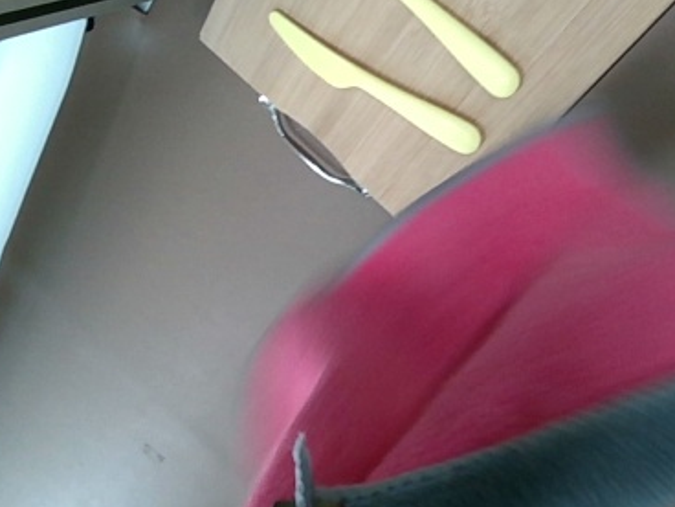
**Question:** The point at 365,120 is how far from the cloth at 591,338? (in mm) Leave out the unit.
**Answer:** 356

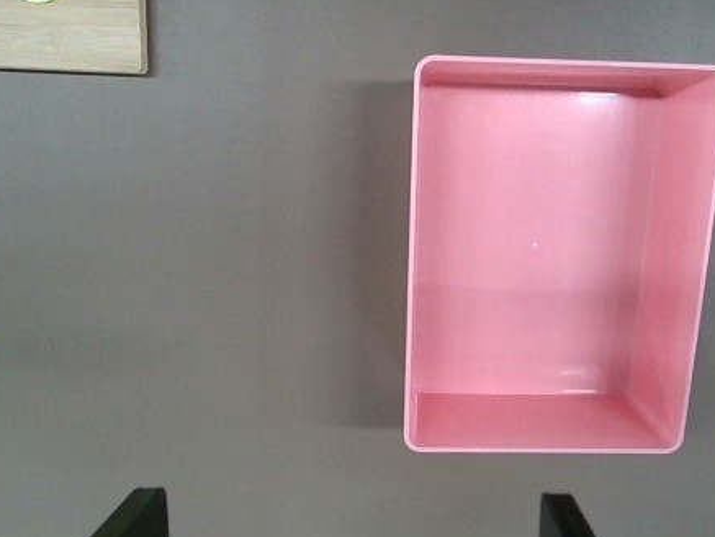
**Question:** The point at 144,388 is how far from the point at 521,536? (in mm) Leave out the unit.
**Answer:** 416

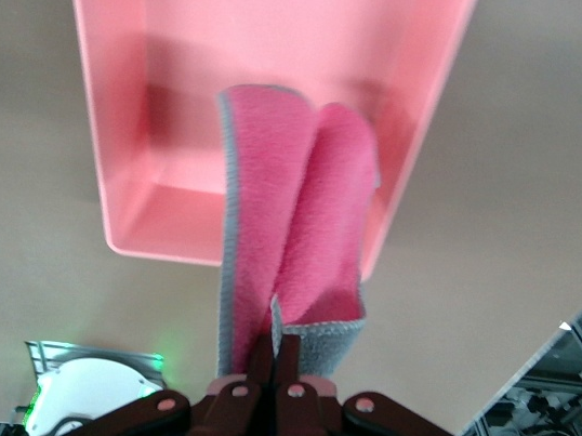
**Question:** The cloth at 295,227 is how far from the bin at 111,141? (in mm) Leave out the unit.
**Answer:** 224

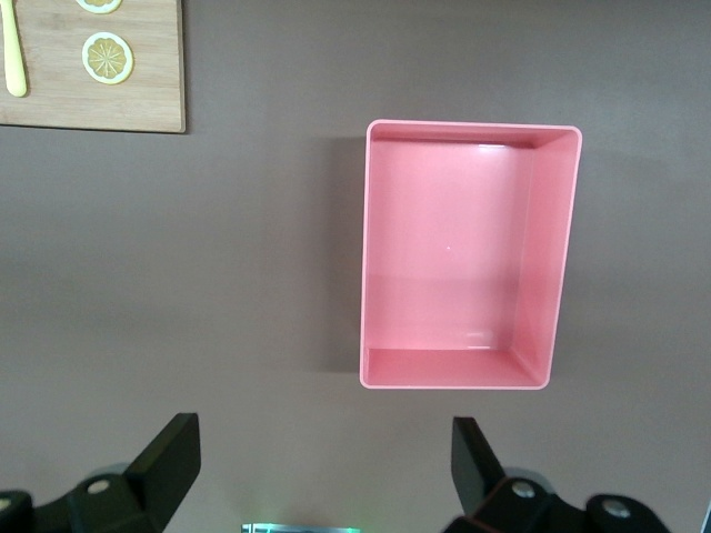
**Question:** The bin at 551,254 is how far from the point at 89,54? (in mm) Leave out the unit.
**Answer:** 627

